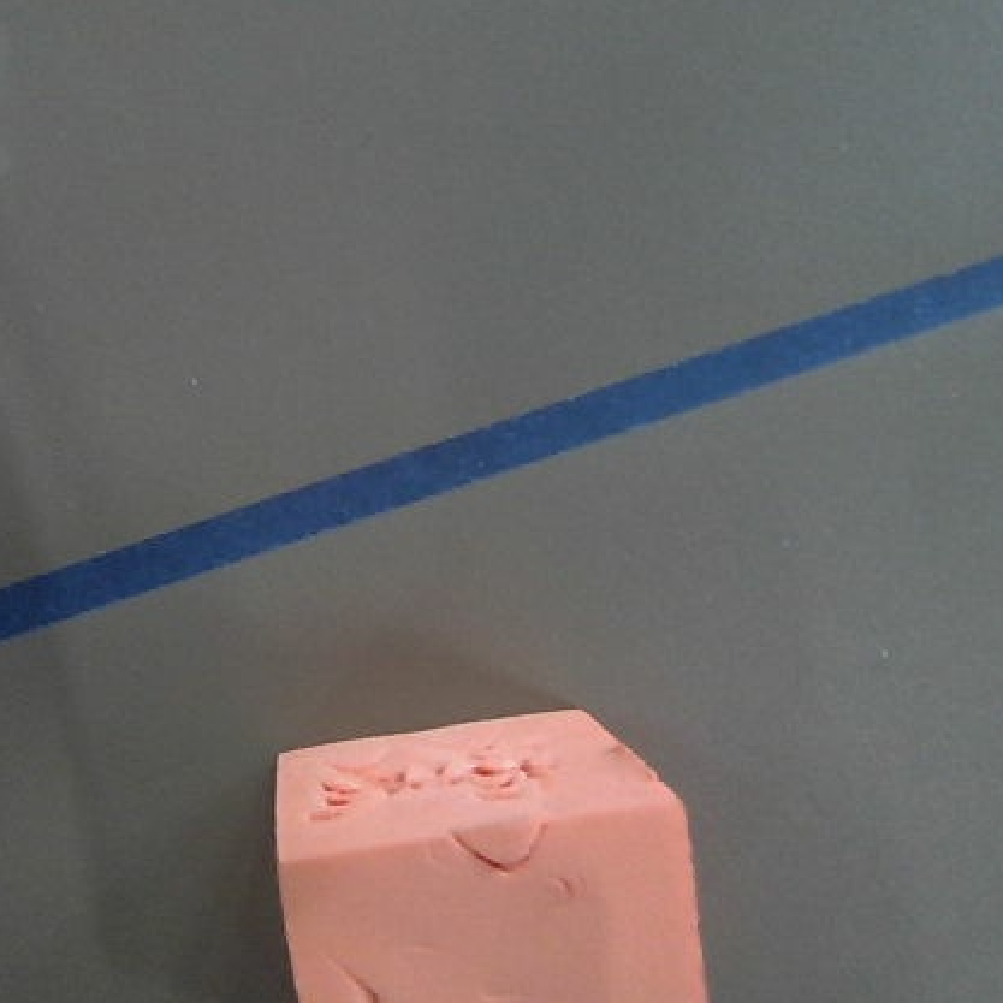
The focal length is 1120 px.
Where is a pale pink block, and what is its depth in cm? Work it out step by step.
Pixel: (489, 881)
Opposite edges: (284, 920), (690, 874)
Size in pixels = sqrt((690 - 284)^2 + (920 - 874)^2) = 409 px
True size: about 6.0 cm
Distance from the camera = focal length * true size / size in pixels = 1120 * 6.0 / 409 = 16.4 cm
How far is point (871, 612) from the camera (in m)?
0.229
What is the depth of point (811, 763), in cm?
22.9
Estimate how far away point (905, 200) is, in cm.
22.6
